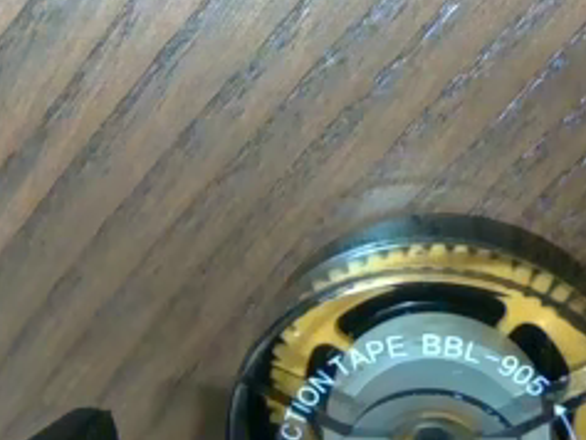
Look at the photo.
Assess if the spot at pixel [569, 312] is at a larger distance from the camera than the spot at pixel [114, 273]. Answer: no
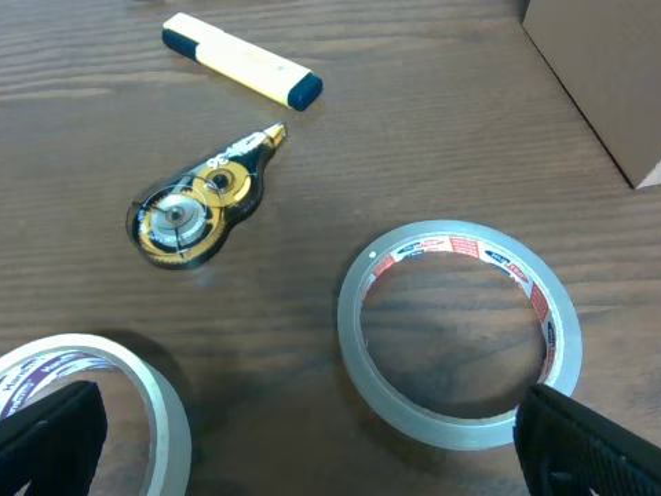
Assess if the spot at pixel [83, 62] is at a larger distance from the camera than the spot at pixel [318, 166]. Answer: yes
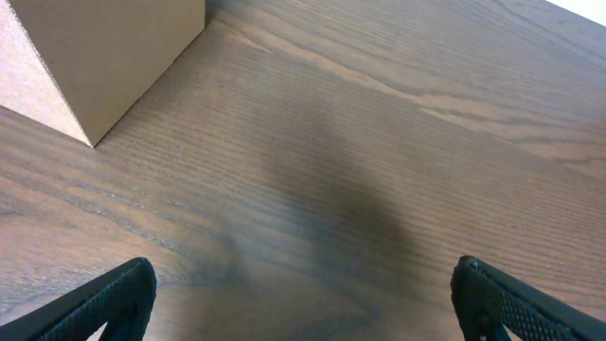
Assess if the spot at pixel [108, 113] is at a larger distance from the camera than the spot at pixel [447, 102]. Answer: no
